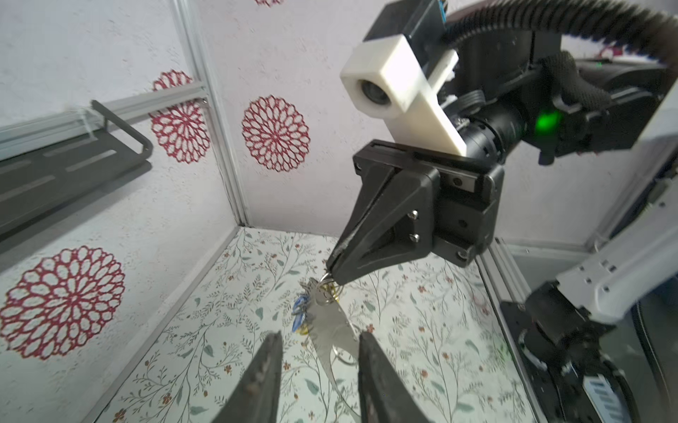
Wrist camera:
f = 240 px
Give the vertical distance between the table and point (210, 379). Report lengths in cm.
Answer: 0.0 centimetres.
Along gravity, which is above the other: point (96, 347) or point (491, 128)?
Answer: Point (491, 128).
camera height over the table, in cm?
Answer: 48.1 centimetres.
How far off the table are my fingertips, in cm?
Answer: 38.7 centimetres.
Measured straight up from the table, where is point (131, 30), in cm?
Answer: 52.1 centimetres.
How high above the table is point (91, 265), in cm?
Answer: 18.9 centimetres.
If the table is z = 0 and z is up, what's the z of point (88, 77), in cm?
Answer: 45.8 centimetres.
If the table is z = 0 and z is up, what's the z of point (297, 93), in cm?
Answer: 37.7 centimetres.
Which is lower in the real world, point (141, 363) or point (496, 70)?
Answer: Point (141, 363).
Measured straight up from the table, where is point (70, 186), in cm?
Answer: 35.2 centimetres.
